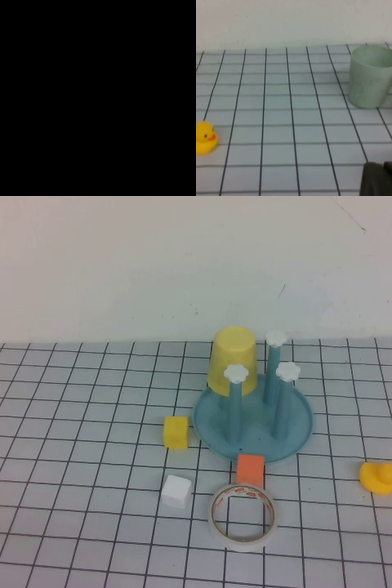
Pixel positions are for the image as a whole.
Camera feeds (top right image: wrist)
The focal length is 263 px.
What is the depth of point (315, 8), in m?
0.527
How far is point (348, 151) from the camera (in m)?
0.354
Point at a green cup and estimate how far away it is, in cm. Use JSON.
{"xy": [373, 76], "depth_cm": 37.4}
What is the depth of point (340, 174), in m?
0.324
